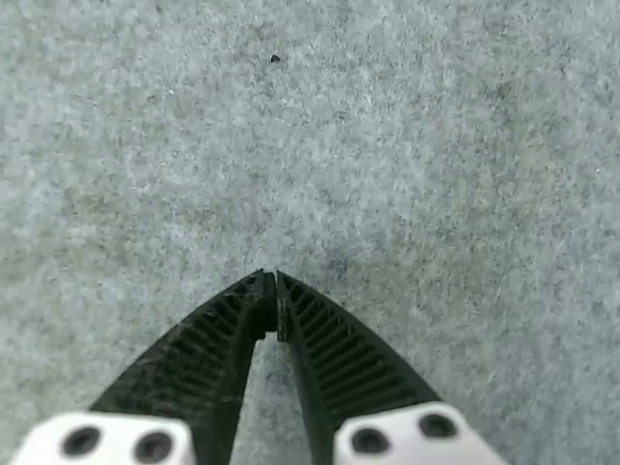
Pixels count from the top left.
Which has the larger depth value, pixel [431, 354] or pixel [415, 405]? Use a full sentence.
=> In this photo, of pixel [431, 354] and pixel [415, 405], the more distant one is pixel [431, 354].
